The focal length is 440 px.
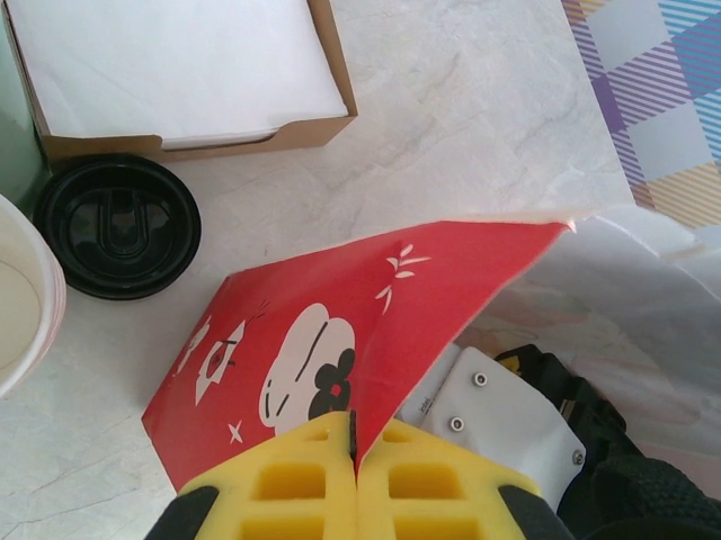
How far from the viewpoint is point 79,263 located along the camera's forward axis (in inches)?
10.26

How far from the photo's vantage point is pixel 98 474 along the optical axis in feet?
0.886

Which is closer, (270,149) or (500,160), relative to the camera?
(270,149)

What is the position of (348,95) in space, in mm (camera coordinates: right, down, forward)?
(-4, -135, 338)

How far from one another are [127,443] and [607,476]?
26.8 centimetres

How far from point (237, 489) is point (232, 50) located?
31.9 centimetres

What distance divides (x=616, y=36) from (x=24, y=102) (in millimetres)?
733

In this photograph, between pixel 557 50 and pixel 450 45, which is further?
pixel 557 50

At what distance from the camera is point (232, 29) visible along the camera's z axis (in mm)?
314

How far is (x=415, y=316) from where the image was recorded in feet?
0.287

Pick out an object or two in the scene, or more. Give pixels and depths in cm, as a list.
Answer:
- separate black lid (116,225): 27.8 cm

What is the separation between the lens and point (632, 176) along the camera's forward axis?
0.682 meters

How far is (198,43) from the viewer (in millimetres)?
300

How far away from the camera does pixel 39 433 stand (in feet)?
0.849

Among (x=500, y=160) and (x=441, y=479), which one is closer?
(x=441, y=479)

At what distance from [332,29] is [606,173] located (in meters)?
0.444

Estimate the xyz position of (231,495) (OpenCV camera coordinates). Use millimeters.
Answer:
(-17, 32, 62)

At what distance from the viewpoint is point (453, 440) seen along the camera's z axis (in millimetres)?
155
